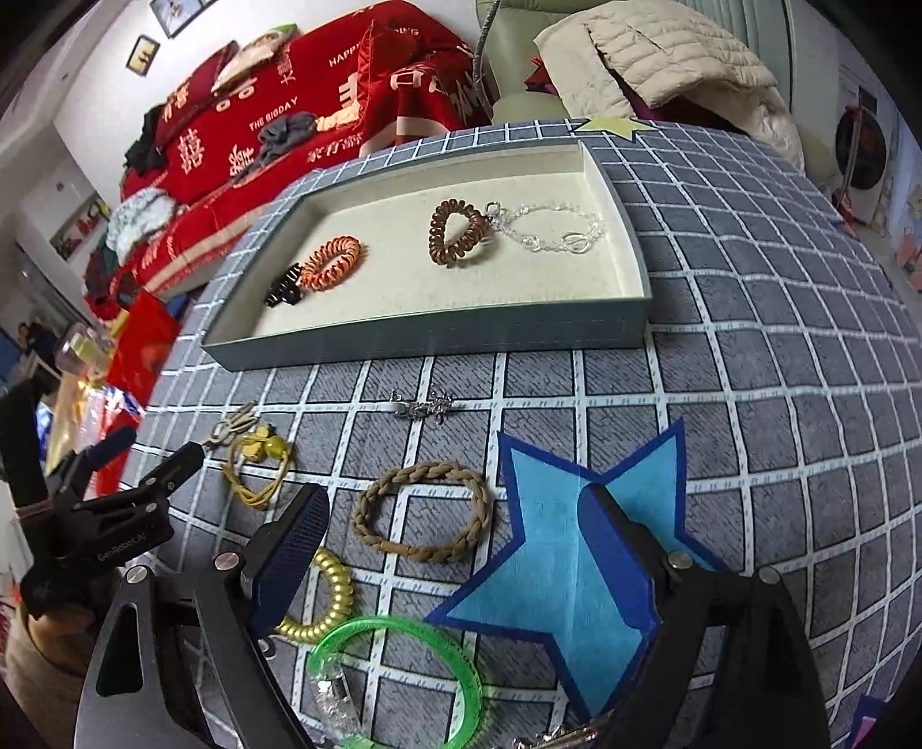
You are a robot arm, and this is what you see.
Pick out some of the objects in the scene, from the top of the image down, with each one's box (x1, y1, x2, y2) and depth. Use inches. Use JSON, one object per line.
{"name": "brown braided bracelet", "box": [429, 199, 489, 266], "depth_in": 8.4}
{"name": "clear bead bracelet", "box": [484, 202, 604, 254], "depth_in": 9.5}
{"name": "orange spiral hair tie", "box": [298, 236, 361, 292], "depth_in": 10.6}
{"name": "black hair claw clip", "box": [264, 263, 302, 308], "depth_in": 10.0}
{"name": "silver hair clip", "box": [389, 389, 455, 424], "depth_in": 6.8}
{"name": "yellow hair tie", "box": [223, 427, 293, 509], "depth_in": 7.5}
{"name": "brown braided bracelet", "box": [350, 461, 491, 563], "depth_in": 5.2}
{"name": "yellow hair tie", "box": [275, 547, 354, 645], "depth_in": 5.4}
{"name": "green bracelet", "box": [307, 616, 482, 749], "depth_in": 4.0}

